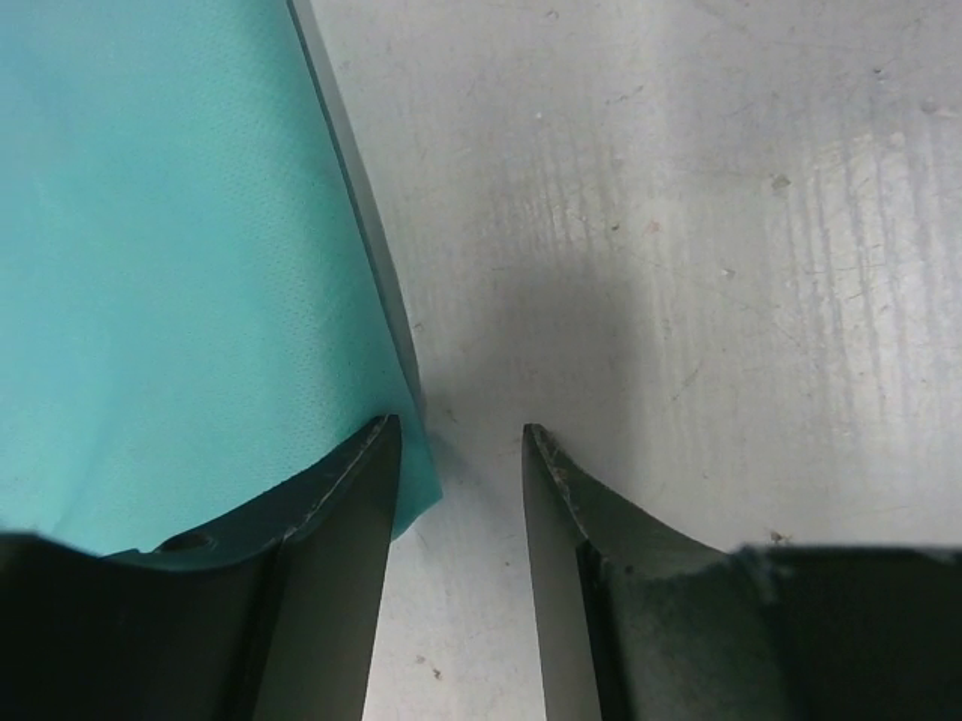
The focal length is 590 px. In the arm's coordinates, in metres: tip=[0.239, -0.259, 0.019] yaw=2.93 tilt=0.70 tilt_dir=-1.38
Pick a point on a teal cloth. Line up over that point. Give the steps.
Teal cloth: at (196, 338)
Spot straight below the gripper: (469, 424)
Gap right in the picture ≈ -0.075 m
Gap up in the picture ≈ 0.021 m
Picture right, in the arm's axes = (cos(yaw), sin(yaw)) = (cos(2.93), sin(2.93)) = (-0.978, 0.210)
Picture up, in the arm's axes = (-sin(yaw), cos(yaw)) = (-0.210, -0.978)
Move = gap right × picture right + gap up × picture up = -0.075 × (-0.978, 0.210) + 0.021 × (-0.210, -0.978) = (0.069, -0.036) m
New position = tip + move = (0.239, -0.259) + (0.069, -0.036) = (0.308, -0.295) m
Length of the move = √(0.069² + (-0.036)²) = 0.078 m
Lined up to begin with (within 0.02 m)? 0.078 ≥ 0.02, so no
